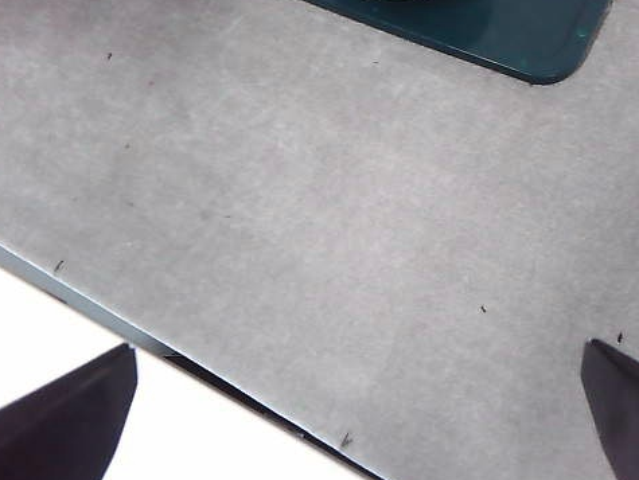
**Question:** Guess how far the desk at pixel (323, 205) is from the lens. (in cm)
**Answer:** 38.5 cm

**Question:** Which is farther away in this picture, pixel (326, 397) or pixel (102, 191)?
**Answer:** Pixel (102, 191)

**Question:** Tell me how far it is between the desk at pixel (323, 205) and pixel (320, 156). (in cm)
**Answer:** 3.4 cm

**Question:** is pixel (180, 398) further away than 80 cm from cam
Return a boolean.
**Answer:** False

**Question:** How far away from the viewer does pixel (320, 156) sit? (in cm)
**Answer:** 39.5 cm

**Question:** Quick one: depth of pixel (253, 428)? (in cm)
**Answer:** 35.5 cm

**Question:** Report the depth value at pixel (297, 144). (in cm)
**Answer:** 40.1 cm

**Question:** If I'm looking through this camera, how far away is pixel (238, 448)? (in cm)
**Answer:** 35.4 cm

